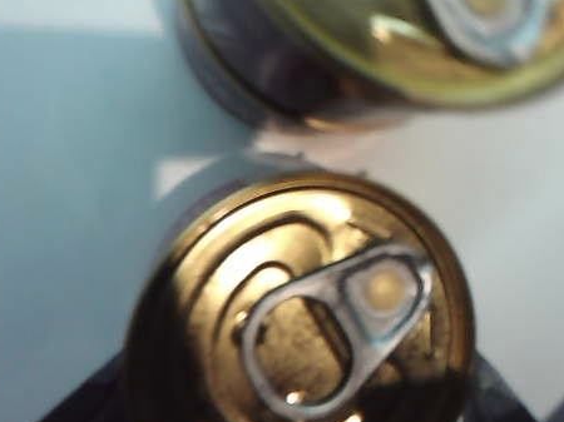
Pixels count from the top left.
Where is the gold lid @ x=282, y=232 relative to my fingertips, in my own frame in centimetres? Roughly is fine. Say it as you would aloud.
Left by zero centimetres, up by three centimetres, back by zero centimetres
